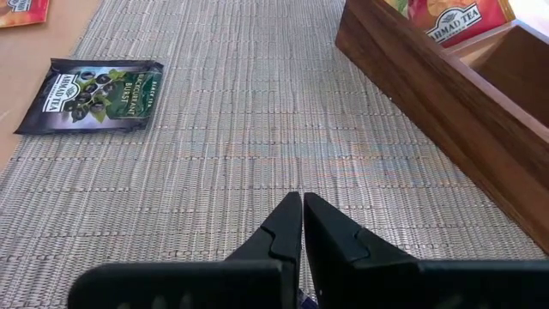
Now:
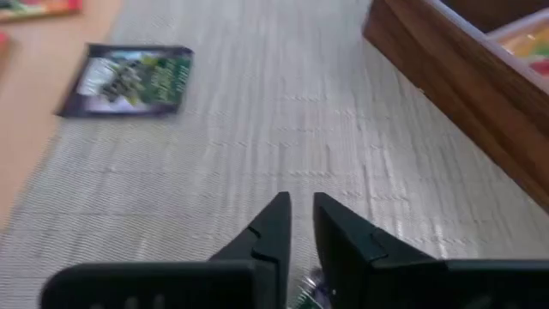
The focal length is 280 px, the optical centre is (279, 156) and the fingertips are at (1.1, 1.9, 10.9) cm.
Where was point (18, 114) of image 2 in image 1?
out of view
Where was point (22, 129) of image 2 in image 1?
out of view
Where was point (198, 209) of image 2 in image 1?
[169, 227]
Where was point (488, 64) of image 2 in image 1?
[448, 76]
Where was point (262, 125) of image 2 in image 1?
[232, 139]
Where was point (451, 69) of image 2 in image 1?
[416, 80]
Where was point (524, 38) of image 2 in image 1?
[480, 51]
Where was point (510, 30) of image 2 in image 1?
[468, 45]
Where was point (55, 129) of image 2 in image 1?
[15, 148]
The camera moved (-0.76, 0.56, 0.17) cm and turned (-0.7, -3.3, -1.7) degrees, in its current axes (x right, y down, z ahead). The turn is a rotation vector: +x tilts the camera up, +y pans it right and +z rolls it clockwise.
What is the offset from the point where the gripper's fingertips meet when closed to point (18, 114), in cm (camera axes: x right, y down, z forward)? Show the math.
Same point in image 1: out of view, so can't triangulate
Depth by eye ≈ 17.3 cm
Right of the camera ≈ -16.4 cm
Down from the camera ≈ -2.6 cm
From the fingertips = (right, down, depth) - fingertips = (-16.4, -2.6, 17.3) - (1.1, 1.9, 10.9) = (-17.5, -4.5, 6.4) cm
Between the fingers? no
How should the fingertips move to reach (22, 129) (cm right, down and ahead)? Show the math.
Same point in image 1: out of view, so can't triangulate
Depth by eye ≈ 16.7 cm
Right of the camera ≈ -15.5 cm
Down from the camera ≈ -1.6 cm
From the fingertips = (right, down, depth) - fingertips = (-15.5, -1.6, 16.7) - (1.1, 1.9, 10.9) = (-16.6, -3.5, 5.8) cm
Between the fingers? no
